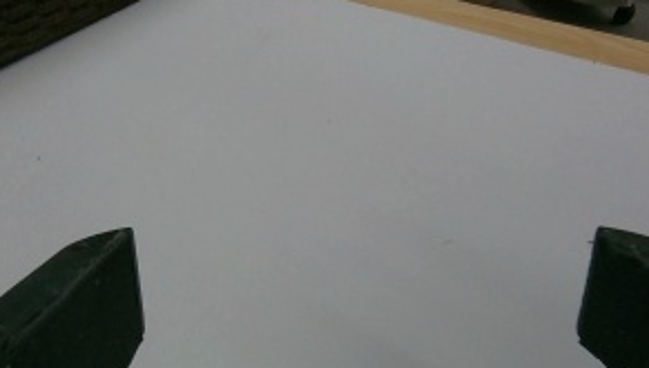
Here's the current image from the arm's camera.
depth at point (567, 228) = 25.5 centimetres.
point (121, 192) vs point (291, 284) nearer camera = Point (291, 284).
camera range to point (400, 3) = 50.9 centimetres.
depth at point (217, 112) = 35.3 centimetres.
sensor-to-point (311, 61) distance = 40.0 centimetres.
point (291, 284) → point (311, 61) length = 21.9 centimetres.
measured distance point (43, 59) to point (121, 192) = 21.7 centimetres.
